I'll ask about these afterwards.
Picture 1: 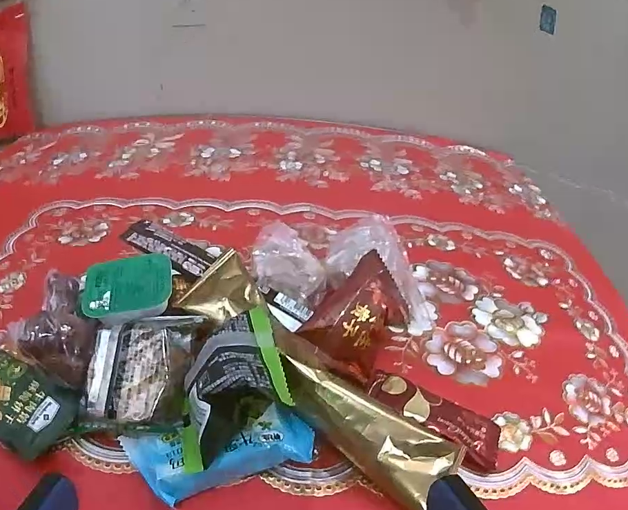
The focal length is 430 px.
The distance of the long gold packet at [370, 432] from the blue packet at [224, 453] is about 7 centimetres.
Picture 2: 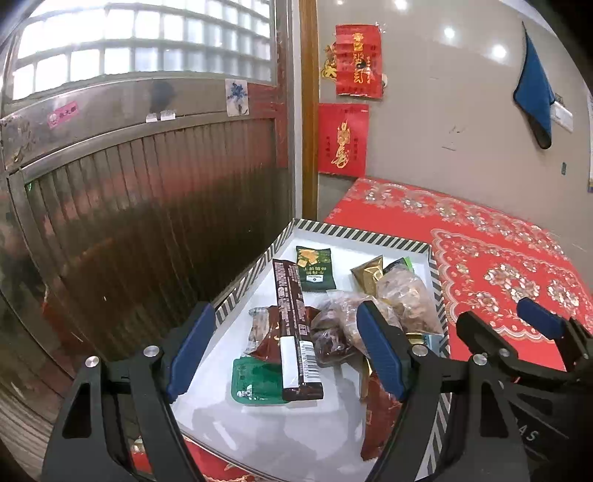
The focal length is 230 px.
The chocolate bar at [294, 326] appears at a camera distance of 16 centimetres.
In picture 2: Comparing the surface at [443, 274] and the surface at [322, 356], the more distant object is the surface at [443, 274].
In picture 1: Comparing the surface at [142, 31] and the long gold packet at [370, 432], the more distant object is the surface at [142, 31].
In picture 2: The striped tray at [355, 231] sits 33 centimetres from the camera.
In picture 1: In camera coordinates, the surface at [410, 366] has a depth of 25 centimetres.
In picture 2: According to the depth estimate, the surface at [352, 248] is 35 centimetres from the camera.
